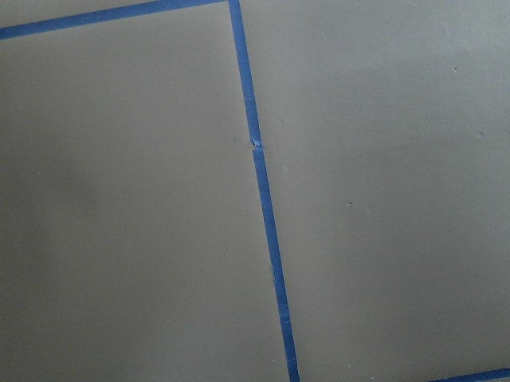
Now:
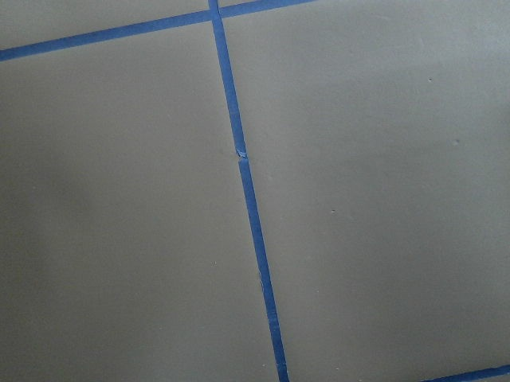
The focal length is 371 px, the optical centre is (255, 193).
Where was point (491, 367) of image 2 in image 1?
[506, 367]
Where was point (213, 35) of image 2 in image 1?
[230, 16]
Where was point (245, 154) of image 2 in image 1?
[259, 143]
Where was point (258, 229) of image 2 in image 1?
[271, 221]
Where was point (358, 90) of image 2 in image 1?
[380, 78]
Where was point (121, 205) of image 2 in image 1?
[129, 193]
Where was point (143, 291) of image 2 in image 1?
[150, 283]
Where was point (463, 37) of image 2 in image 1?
[491, 25]
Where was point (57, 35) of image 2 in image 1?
[65, 12]
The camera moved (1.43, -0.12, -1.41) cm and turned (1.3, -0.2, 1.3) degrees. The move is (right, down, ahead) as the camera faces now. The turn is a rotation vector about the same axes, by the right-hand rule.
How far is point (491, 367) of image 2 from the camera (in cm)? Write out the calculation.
Match in image 1: (506, 367)
Lens distortion: small
With the camera's turn undone = (506, 367) rotated by (-1.3, 0.2, -1.3) degrees = (515, 372)
Disparity in x = 515 - 491 = 24 px
Pixels from centre = 515 - 255 = 260 px
Depth = (focal length * move right - pixels from centre * move ahead) / disparity = (371 * 1.43 - 260 * (-1.41)) / 24 = (530.53 - (-366.6)) / 24 = 897.13 / 24 = 37.4 cm
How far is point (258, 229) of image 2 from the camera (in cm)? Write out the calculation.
Match in image 1: (271, 221)
Lens distortion: small
With the camera's turn undone = (271, 221) rotated by (-1.3, 0.2, -1.3) degrees = (273, 229)
Disparity in x = 273 - 258 = 15 px
Pixels from centre = 273 - 255 = 18 px
Depth = (focal length * move right - pixels from centre * move ahead) / disparity = (371 * 1.43 - 18 * (-1.41)) / 15 = (530.53 - (-25.38)) / 15 = 555.91 / 15 = 37.1 cm
